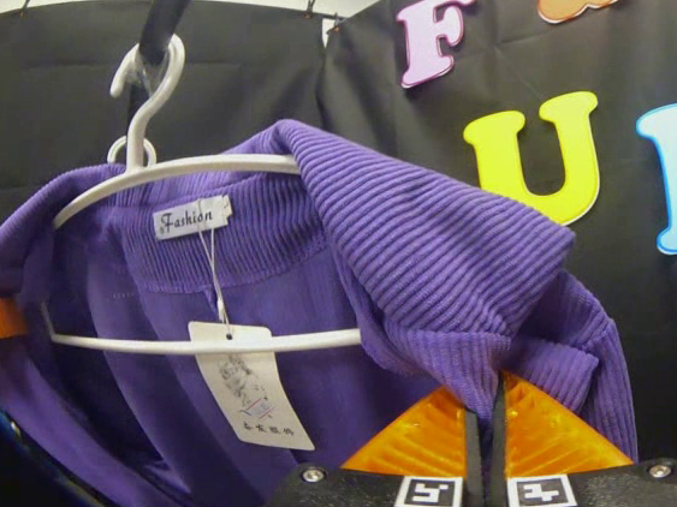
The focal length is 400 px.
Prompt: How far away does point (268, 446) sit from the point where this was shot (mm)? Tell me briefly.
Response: The z-distance from the camera to point (268, 446) is 198 millimetres.

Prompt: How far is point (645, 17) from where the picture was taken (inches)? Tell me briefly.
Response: Measured from the camera, point (645, 17) is 17.3 inches away.

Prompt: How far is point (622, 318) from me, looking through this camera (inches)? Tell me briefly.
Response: The estimated depth of point (622, 318) from the camera is 21.1 inches.

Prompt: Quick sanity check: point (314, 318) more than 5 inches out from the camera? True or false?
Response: True.

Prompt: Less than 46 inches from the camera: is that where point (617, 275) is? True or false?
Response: True.

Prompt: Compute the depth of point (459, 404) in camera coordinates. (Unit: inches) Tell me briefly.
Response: Relative to the camera, point (459, 404) sits at a depth of 4.6 inches.

